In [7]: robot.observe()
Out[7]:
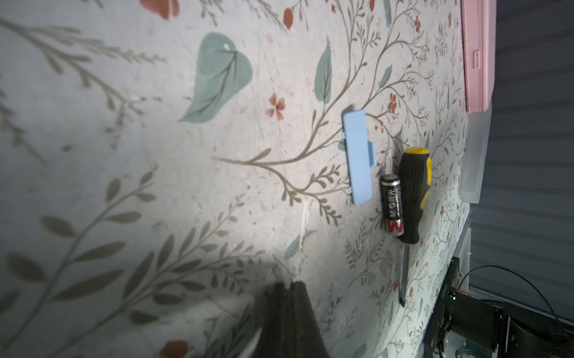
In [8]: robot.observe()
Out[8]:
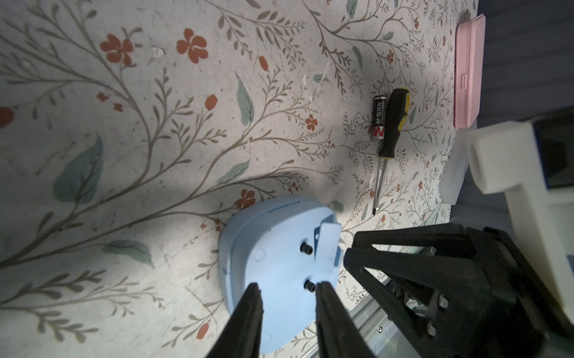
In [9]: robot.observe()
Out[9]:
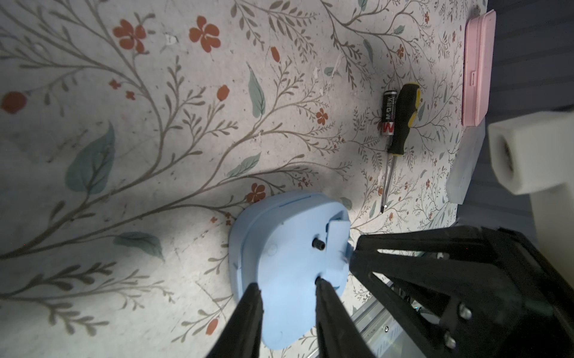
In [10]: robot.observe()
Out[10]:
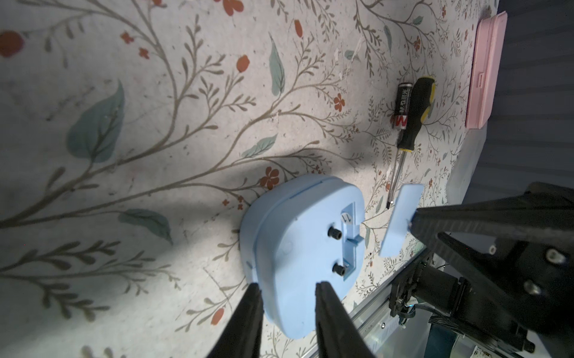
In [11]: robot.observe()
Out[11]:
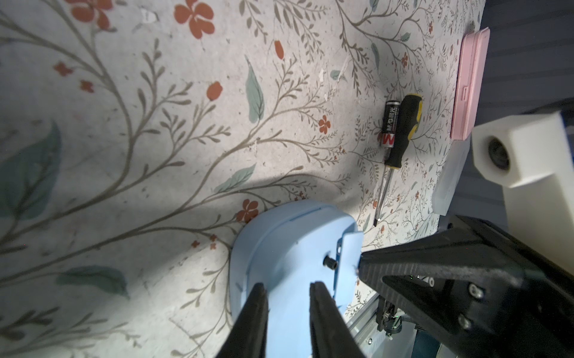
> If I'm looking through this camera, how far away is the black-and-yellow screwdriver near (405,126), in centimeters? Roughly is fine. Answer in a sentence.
Its depth is about 23 cm.
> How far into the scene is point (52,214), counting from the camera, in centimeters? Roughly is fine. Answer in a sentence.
I'd say 7 cm.
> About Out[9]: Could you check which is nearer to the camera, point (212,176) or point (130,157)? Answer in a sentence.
Point (130,157) sits closer.
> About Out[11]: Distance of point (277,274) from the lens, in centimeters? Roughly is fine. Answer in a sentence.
The camera is 9 cm from point (277,274).
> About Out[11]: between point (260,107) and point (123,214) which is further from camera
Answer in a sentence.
My answer is point (260,107).
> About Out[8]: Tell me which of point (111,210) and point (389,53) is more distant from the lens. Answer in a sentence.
Point (389,53) sits farther back.
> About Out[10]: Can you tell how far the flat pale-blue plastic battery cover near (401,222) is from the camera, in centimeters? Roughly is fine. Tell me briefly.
Somewhere near 14 cm.
